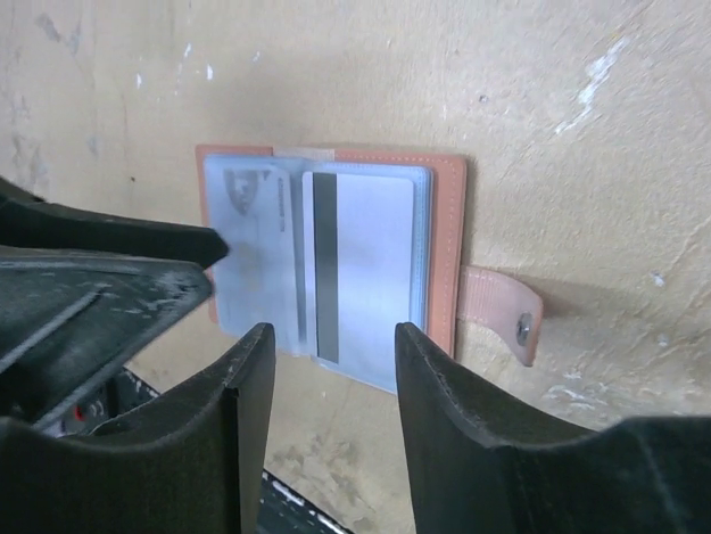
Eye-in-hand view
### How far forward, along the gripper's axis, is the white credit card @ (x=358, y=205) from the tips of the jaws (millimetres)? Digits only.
64

